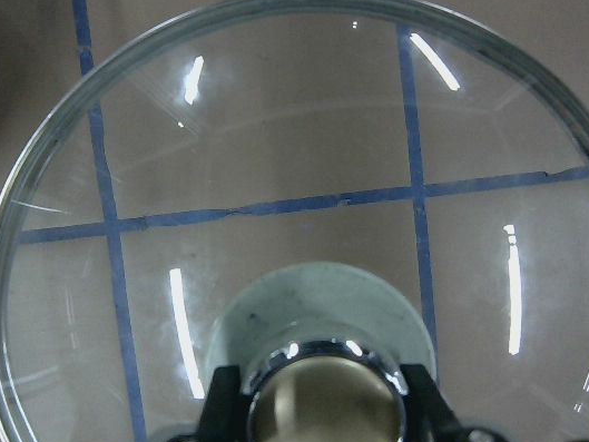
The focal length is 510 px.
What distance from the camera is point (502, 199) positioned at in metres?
0.413

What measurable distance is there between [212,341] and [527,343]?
34.4 cm

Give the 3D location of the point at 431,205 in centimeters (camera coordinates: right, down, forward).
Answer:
(10.9, -1.2, 41.0)

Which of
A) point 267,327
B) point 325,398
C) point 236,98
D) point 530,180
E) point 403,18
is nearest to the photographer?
point 325,398

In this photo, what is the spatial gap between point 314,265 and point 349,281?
0.011 m

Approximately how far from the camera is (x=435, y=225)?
16.24 inches

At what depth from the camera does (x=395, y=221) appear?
16.12 inches

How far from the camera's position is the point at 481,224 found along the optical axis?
414mm

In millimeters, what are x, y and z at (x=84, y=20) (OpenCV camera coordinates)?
(-155, -148, 372)

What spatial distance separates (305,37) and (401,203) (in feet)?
0.483

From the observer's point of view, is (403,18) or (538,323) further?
(538,323)

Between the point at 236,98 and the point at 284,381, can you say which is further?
the point at 236,98

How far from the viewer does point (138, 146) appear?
1.165 feet

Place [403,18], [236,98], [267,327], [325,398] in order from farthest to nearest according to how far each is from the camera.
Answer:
[236,98] > [403,18] > [267,327] > [325,398]

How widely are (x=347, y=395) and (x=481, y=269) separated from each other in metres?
0.316

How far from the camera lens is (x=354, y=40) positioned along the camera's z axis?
384 mm

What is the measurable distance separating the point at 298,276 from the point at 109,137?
23.6 cm

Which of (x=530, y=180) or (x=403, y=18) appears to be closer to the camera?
(x=403, y=18)

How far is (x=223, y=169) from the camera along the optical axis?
0.391 meters

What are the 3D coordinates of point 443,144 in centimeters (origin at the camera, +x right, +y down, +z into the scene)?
(11.7, -6.0, 40.5)

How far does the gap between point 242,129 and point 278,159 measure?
0.036 m

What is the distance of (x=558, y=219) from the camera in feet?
1.361

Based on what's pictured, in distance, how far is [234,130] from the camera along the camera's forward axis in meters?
0.384
